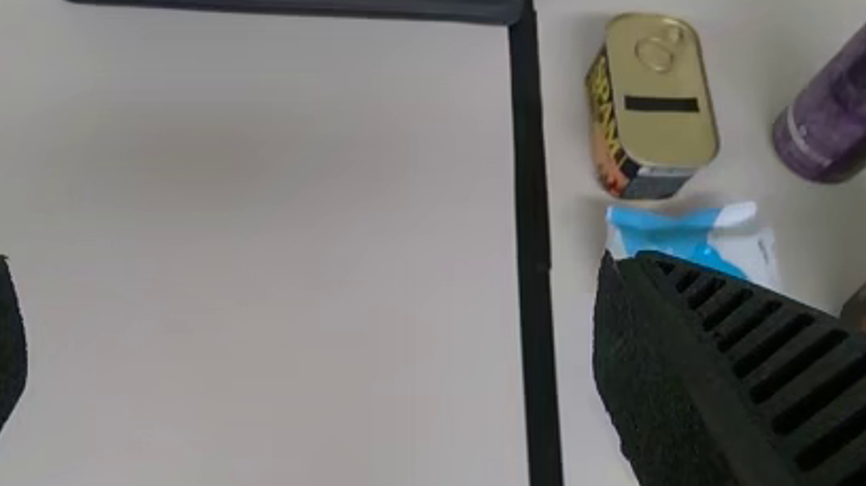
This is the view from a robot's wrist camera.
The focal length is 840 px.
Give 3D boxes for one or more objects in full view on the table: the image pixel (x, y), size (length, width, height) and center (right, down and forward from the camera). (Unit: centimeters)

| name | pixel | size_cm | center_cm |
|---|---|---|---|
| gold rectangular tin can | [654, 126] | [10.3, 6.4, 4.8] | [12.1, -7.5, 49.5] |

